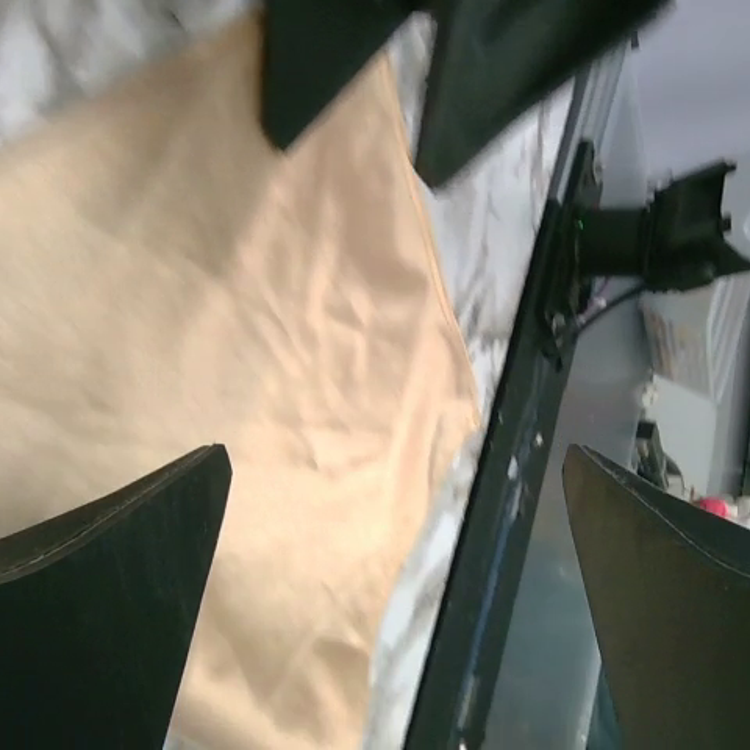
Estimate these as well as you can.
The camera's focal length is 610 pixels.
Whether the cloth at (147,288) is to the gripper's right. no
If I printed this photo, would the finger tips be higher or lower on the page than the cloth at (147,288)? lower
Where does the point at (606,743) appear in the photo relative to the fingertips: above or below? below
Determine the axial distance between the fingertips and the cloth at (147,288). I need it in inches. approximately 2.4 in
